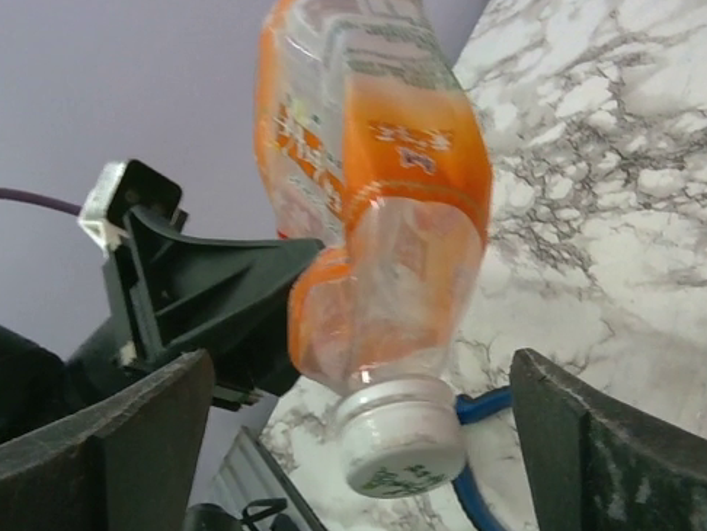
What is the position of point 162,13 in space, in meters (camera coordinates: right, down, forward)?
(-0.209, -0.275, 0.643)

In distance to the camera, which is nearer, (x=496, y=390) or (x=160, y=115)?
(x=496, y=390)

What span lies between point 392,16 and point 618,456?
0.511 ft

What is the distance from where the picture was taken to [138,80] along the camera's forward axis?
64.2 cm

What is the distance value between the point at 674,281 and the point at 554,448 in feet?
0.95

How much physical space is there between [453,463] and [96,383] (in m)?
0.21

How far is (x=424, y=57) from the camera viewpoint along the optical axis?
0.17m

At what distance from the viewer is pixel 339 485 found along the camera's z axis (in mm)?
528

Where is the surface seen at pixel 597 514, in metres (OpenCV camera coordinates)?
(0.039, 0.040, 0.088)

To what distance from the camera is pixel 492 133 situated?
0.60 metres

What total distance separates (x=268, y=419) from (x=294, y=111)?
60.9 centimetres

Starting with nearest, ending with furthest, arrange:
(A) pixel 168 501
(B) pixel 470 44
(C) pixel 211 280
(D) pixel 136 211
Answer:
(A) pixel 168 501, (C) pixel 211 280, (D) pixel 136 211, (B) pixel 470 44

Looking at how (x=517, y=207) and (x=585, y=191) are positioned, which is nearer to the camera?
(x=585, y=191)

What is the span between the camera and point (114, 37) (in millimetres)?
627

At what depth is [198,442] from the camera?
0.14m

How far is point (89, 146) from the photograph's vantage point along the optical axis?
62.9 cm

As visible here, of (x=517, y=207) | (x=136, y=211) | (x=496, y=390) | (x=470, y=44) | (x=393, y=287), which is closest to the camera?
(x=393, y=287)

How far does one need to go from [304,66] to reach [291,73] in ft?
0.03

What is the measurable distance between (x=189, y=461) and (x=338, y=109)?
10.5cm

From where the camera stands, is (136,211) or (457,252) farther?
(136,211)

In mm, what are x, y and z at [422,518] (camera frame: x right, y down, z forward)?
(53, 193, 424)

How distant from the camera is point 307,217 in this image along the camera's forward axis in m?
0.24

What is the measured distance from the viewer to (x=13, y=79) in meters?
0.59
